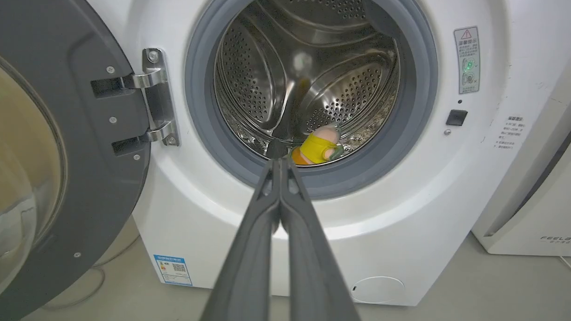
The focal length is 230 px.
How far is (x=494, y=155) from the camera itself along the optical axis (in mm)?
312

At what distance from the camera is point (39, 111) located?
0.702 feet

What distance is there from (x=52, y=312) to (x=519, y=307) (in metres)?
1.146

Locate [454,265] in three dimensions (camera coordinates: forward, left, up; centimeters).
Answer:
(66.2, -49.0, -30.8)

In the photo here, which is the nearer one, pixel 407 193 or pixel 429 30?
pixel 429 30

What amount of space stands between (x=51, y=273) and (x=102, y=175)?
5.99 inches

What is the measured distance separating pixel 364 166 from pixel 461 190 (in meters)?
0.148

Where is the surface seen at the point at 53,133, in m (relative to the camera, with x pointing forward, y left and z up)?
(0.232, 0.249, 0.029)

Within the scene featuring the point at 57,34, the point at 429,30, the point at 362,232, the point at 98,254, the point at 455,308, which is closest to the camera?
the point at 57,34

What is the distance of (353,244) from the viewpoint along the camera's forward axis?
0.425m

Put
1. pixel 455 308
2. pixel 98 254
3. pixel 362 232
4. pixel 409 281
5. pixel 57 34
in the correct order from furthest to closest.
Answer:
pixel 455 308 → pixel 409 281 → pixel 362 232 → pixel 98 254 → pixel 57 34

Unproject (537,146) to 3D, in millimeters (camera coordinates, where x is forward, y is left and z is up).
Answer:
(538, -623, 33)

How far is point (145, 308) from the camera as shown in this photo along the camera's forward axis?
0.527 metres

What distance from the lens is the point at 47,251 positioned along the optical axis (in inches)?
10.75

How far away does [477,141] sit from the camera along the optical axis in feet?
1.018

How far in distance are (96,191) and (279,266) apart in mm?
355

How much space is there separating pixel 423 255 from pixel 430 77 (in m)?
0.329

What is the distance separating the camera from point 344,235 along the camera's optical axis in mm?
417

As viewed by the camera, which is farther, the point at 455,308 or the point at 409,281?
the point at 455,308

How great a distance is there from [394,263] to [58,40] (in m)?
0.589

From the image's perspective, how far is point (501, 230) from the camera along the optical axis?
64.3 cm

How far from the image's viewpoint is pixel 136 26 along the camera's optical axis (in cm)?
26.7

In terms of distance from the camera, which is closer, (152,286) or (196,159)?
(196,159)
